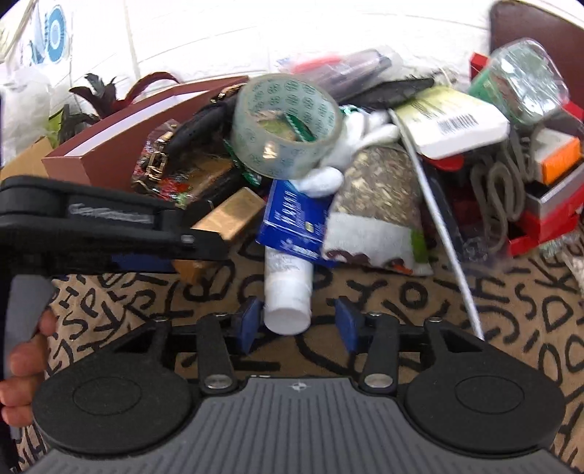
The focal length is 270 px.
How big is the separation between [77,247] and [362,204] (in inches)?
6.67

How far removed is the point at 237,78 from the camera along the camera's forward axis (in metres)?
0.372

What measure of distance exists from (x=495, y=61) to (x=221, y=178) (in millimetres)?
242

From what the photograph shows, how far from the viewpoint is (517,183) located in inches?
5.83

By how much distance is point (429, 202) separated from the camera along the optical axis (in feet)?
0.457

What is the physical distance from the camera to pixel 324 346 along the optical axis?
0.505 feet

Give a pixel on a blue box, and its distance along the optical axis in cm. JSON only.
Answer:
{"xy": [292, 222], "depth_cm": 19.7}

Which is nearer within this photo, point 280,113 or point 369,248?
point 369,248

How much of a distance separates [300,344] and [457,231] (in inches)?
5.30

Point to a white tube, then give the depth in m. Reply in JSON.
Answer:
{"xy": [288, 292], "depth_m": 0.142}

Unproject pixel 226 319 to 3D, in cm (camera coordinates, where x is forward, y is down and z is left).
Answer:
(9.2, 3.0, 2.6)

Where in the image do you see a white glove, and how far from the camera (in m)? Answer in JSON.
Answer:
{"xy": [329, 175], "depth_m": 0.212}

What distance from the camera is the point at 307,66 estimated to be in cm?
26.0

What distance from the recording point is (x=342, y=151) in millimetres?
216

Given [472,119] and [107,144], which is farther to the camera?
[107,144]

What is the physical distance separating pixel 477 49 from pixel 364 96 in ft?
0.625

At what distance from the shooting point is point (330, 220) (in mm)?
188

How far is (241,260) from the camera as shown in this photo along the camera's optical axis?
8.48 inches

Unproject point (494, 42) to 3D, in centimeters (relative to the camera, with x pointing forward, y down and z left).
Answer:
(20.8, -24.5, -24.5)

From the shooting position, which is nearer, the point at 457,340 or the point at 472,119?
the point at 457,340
